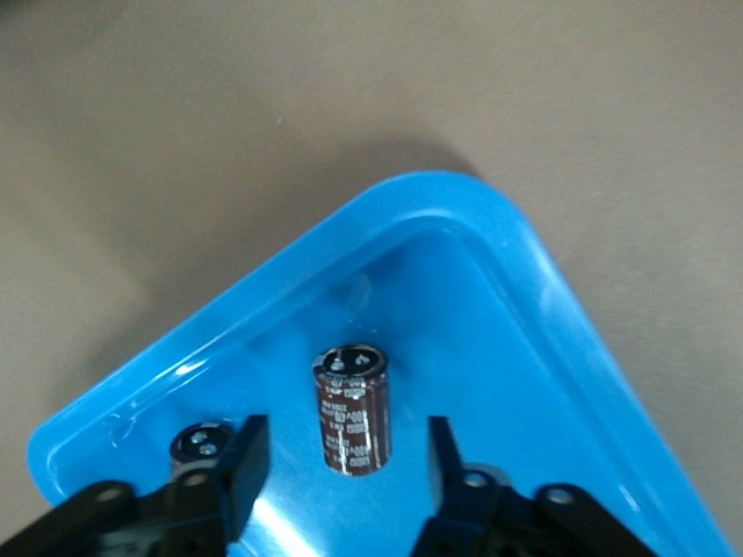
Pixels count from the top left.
Estimate the actual length of the electrolytic capacitor.
[A] 27 mm
[B] 79 mm
[C] 47 mm
[C]
Let me know whether the electrolytic capacitor exceeds 12 mm in width.
[A] No
[B] Yes
[B]
Please tell me the depth of the electrolytic capacitor as seen from the camera.
[A] 231 mm
[B] 554 mm
[C] 358 mm
[D] 150 mm
[D]
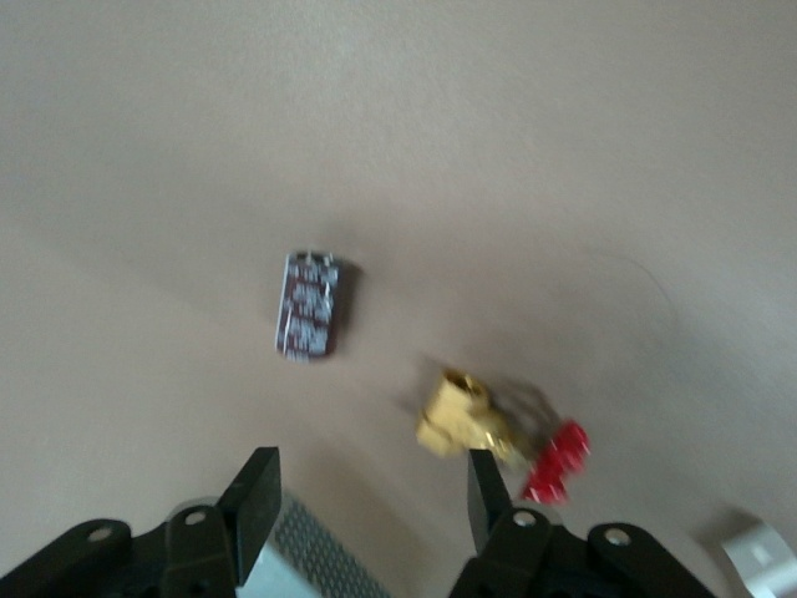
Estimate the actual length of the dark printed cylinder.
[A] 19 mm
[B] 31 mm
[C] 50 mm
[C]
Let me know whether the dark printed cylinder exceeds 48 mm in width.
[A] Yes
[B] No
[B]
Please tell me the depth of the dark printed cylinder as seen from the camera.
[A] 601 mm
[B] 221 mm
[C] 993 mm
[D] 364 mm
[B]
